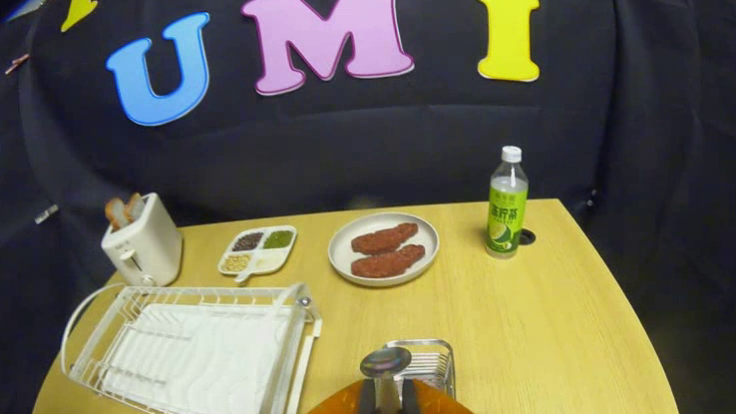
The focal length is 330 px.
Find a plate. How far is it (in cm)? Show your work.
Position in the image: (381, 220)
Edge pixels: (328, 249), (437, 249)
Apparent size = 437 − 328 = 109 px
True size ≈ 19.4 cm
Depth = focal length × true size / apparent size = 330 × 19.4 / 109 = 58.7 cm
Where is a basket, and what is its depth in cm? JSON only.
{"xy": [195, 350], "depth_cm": 42.0}
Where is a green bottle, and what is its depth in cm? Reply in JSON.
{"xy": [506, 217], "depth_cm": 48.4}
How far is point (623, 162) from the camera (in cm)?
68.1
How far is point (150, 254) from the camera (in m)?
0.515
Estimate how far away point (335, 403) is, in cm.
11.4
